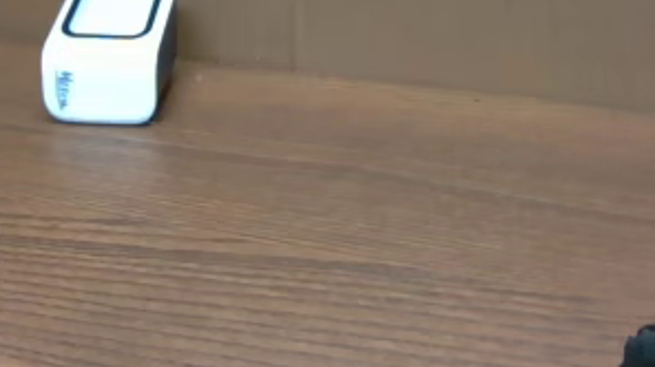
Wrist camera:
### What distance separates the spot at pixel x=452, y=288 from the camera?
40.9 cm

### depth from camera for the spot at pixel x=21, y=224
43.8 cm

### Find the real distance, not the image one, between the spot at pixel x=452, y=288 and the spot at pixel x=611, y=330.
8.2 cm

### Is the spot at pixel x=611, y=330 more remote from the camera than the spot at pixel x=538, y=133? Return a boolean.
false

### Tell me if the spot at pixel x=392, y=237 is farther away than the spot at pixel x=18, y=323. Return a boolean.
true

### the camera and the spot at pixel x=536, y=257 more than 60 cm apart? Return a boolean.
false

